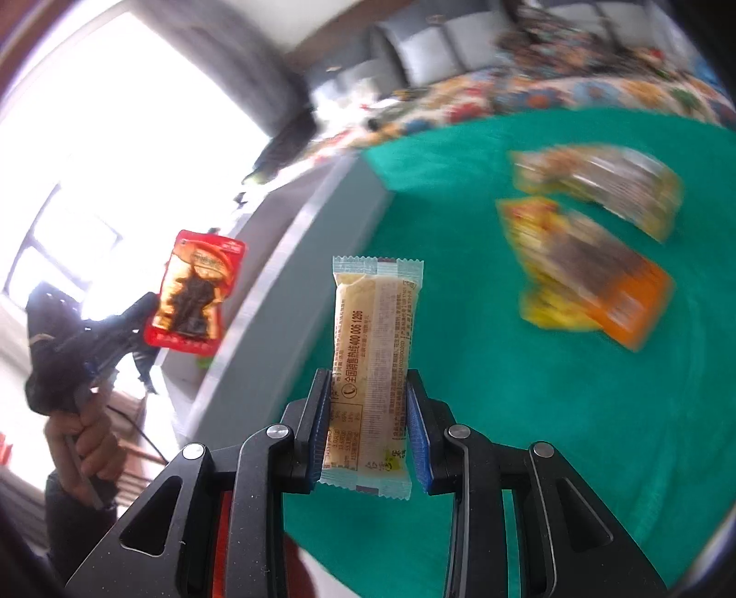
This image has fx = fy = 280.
**Could you estimate how far the spot at [334, 468] is from the camera? Reply in plain English.**
The scene depth at the spot at [334, 468] is 9.7 cm.

**Tell me if the tape is farther away than the spot at [506, 111]. (Y/N)
Write "can't see it" for anything that's not in the picture.**
can't see it

**camera to the flat red pouch distance pls
Reply in plain English. Write "can't see it" for anything that's not in the picture.**
The flat red pouch sits 25.8 cm from the camera.

